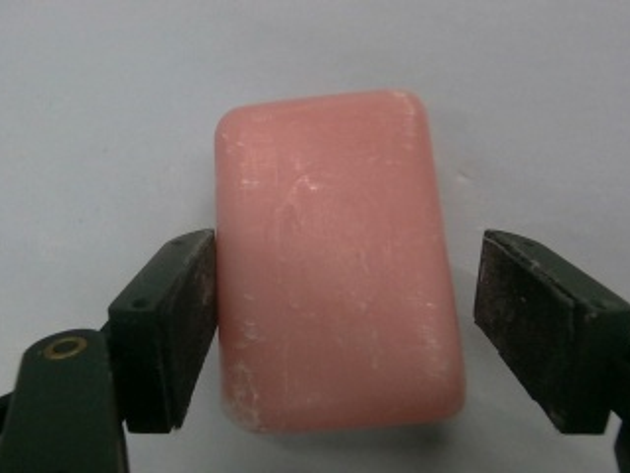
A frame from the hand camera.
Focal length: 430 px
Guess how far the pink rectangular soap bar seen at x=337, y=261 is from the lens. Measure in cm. 8.1 centimetres or so.
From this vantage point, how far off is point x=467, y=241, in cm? The camera is 11.8 centimetres from point x=467, y=241.
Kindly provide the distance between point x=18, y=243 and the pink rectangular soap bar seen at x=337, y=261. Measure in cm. That's roughly 10.6 centimetres.
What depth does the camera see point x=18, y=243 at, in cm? Roughly 12.9 centimetres from the viewpoint.
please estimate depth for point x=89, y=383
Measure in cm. It's about 5.6 centimetres away.
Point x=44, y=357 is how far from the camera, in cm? That's 6.1 centimetres.
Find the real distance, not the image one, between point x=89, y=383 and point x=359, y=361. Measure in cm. Around 4.3 centimetres.
